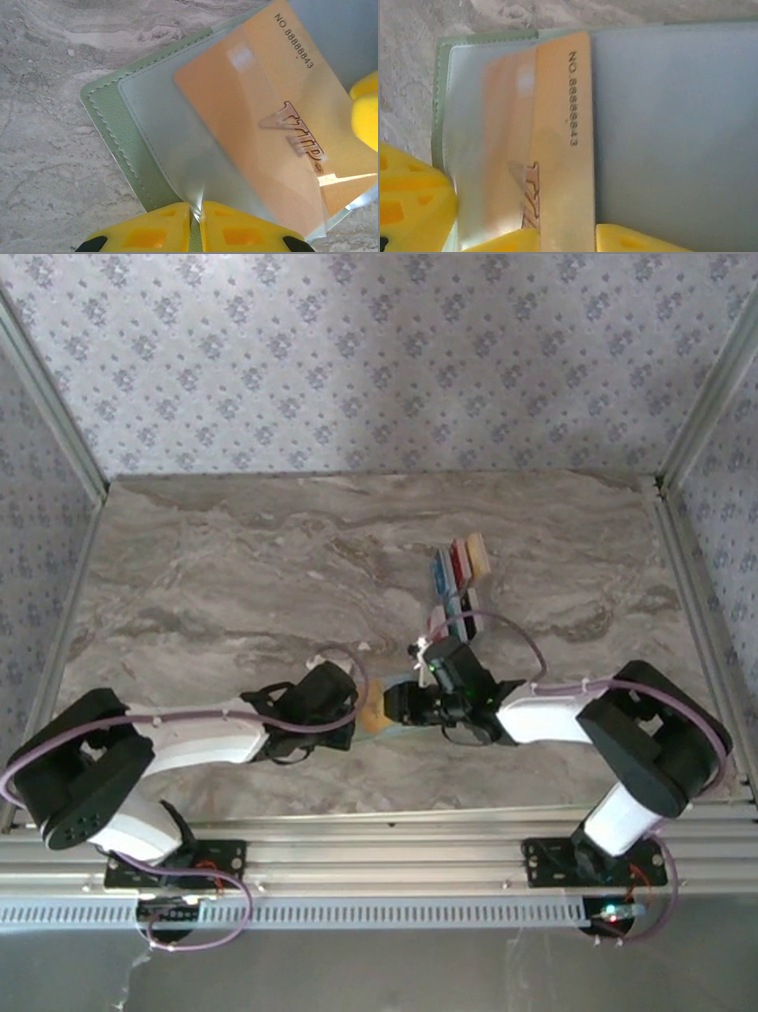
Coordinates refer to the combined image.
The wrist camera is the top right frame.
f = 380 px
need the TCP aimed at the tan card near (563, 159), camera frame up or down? up
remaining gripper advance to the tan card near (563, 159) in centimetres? 2.1 centimeters
